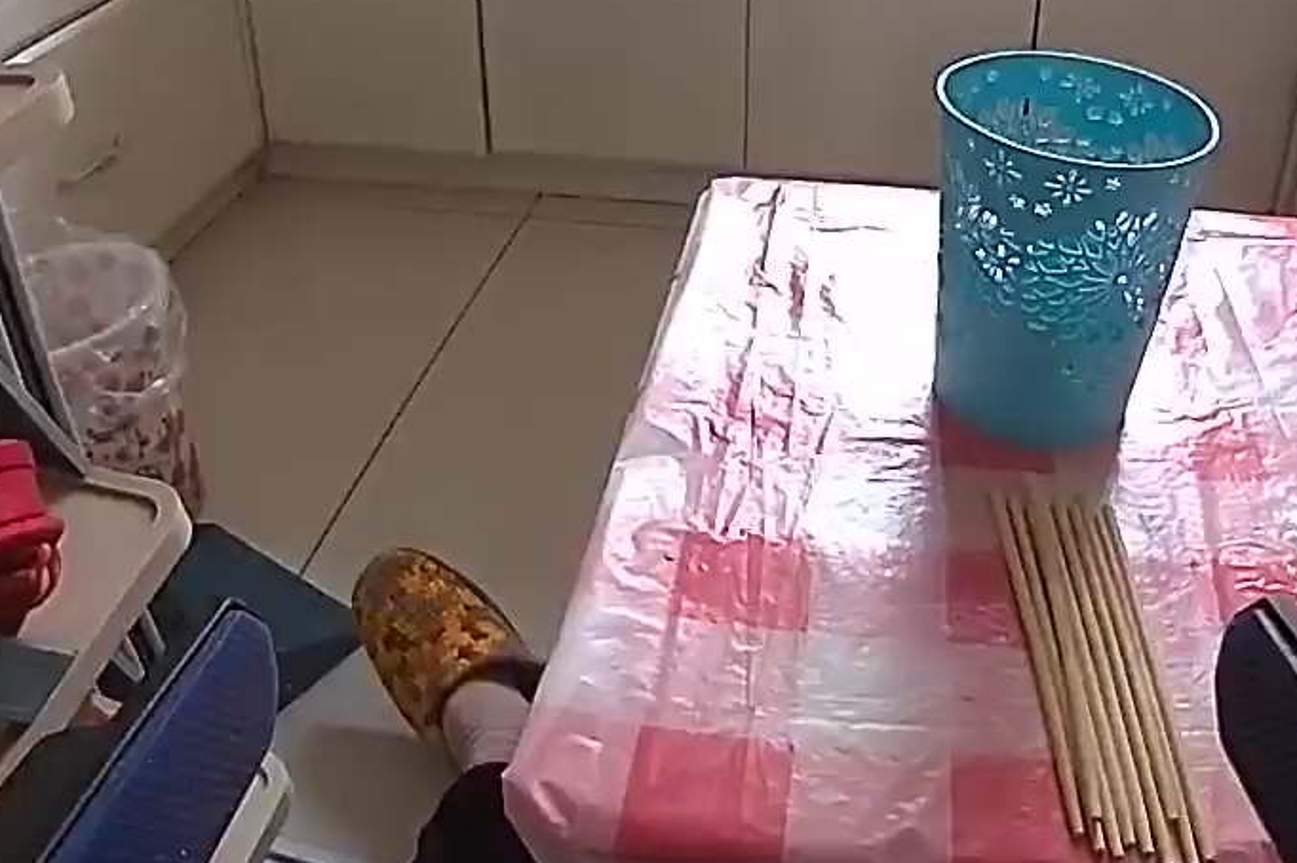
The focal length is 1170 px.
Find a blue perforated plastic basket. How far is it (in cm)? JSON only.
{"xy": [1069, 164], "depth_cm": 46.2}
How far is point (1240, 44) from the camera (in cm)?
141.3
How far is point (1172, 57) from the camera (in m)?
1.439
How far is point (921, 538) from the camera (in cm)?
49.5
